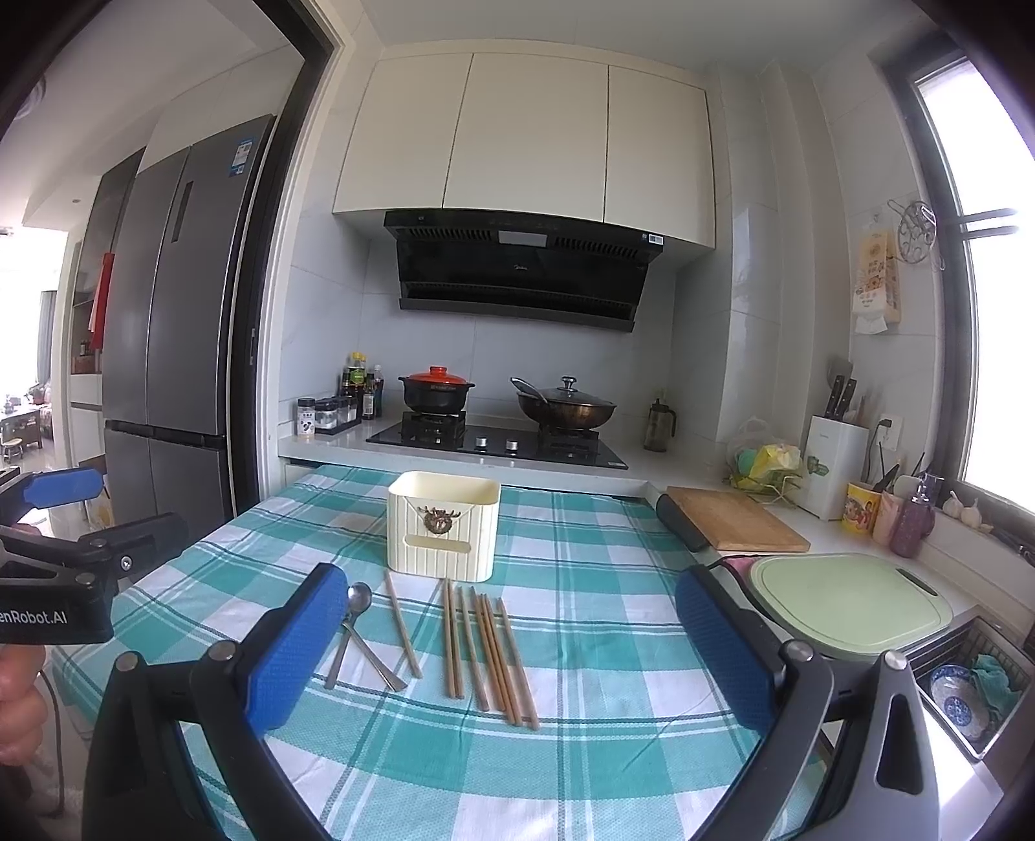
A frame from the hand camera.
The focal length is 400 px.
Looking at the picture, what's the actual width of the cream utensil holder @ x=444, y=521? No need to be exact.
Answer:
0.16 m.
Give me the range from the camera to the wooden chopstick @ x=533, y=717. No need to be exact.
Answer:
0.32 m.
